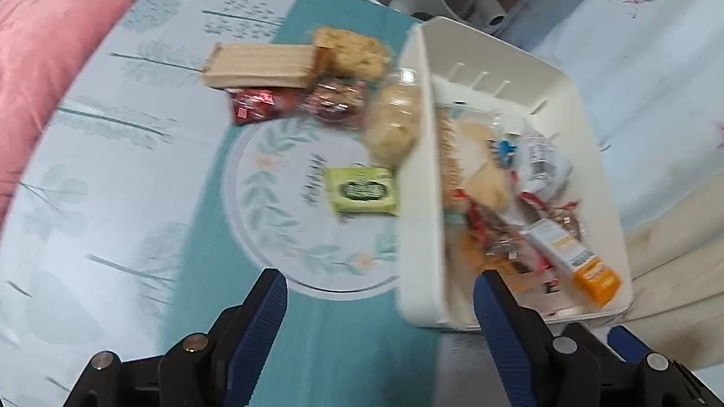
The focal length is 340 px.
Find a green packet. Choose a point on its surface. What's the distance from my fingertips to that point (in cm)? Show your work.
Where the fingertips would meet: pixel (375, 278), depth ≈ 13.1 cm
Green packet: pixel (355, 188), depth ≈ 30.4 cm
Ahead = object depth - fingertip depth = 30.4 - 13.1 = 17.3 cm
Right of the fingertips ≈ -1.8 cm
Down from the fingertips ≈ -3.4 cm
Straight-line distance = √(ahead² + right² + down²) = √(17.3² + (-1.8)² + (-3.4)²) = 17.7 cm
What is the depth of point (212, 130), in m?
0.298
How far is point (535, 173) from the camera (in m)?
0.346
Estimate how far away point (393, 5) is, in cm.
56.7
